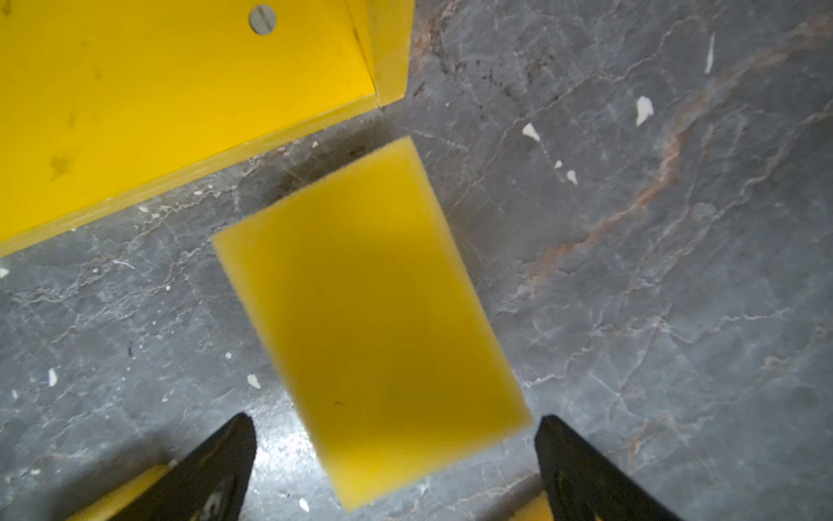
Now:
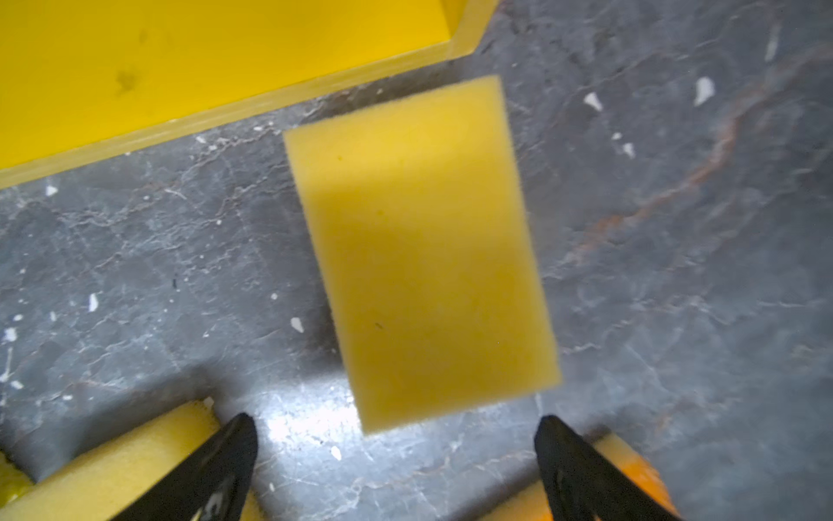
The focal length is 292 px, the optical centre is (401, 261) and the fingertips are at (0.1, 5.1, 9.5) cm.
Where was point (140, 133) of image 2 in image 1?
[79, 213]
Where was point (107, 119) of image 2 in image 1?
[44, 203]
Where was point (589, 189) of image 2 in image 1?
[535, 220]
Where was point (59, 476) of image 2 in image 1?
out of view
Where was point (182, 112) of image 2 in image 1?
[116, 190]
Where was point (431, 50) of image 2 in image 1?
[357, 103]
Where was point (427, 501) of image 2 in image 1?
out of view
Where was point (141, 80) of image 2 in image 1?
[74, 163]
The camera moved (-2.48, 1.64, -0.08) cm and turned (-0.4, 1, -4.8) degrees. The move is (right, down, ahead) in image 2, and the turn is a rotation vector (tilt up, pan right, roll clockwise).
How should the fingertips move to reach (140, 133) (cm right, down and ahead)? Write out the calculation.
Same point in image 1: (79, 213)
Lens distortion: small
Corrected for the turn = (79, 213) rotated by (0.4, -1, 4.8) degrees = (72, 182)
Parallax in x = 72 - 140 = -68 px
Pixels from centre = 72 - 401 = -329 px
Depth = (focal length * move right - pixels from centre * move ahead) / parallax = (292 * (-2.48) - (-329) * (-0.08)) / (-68) = (-724.16 - 26.32) / (-68) = -750.48 / (-68) = 11.0 cm
Right of the camera: about -9.8 cm
Down from the camera: about -4.5 cm
Offset = (right, down, depth) - fingertips = (-9.8, -4.5, 11.0) - (0.1, 5.1, 9.5) = (-9.9, -9.6, 1.5) cm
Would closing now pinch that exact spot? no
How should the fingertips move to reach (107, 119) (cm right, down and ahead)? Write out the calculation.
Same point in image 1: (44, 203)
Lens distortion: small
Corrected for the turn = (44, 203) rotated by (0.4, -1, 4.8) degrees = (37, 169)
Parallax in x = 37 - 107 = -70 px
Pixels from centre = 37 - 401 = -364 px
Depth = (focal length * move right - pixels from centre * move ahead) / parallax = (292 * (-2.48) - (-364) * (-0.08)) / (-70) = (-724.16 - 29.12) / (-70) = -753.28 / (-70) = 10.8 cm
Right of the camera: about -10.9 cm
Down from the camera: about -4.9 cm
Offset = (right, down, depth) - fingertips = (-10.9, -4.9, 10.8) - (0.1, 5.1, 9.5) = (-11.0, -10.0, 1.3) cm
Would closing now pinch that exact spot? no
